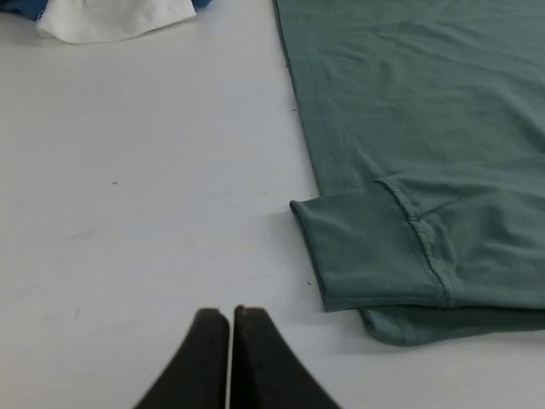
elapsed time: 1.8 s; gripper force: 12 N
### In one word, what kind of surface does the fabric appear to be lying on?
Table

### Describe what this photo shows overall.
A dark green piece of fabric, partly folded with a visible seam, lies on a pale flat surface at the right. At the top left, some white and blue cloth is partly in view. Two dark gripper fingers reach in from the bottom edge.

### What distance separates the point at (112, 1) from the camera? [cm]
53.1

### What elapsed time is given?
1.8 s

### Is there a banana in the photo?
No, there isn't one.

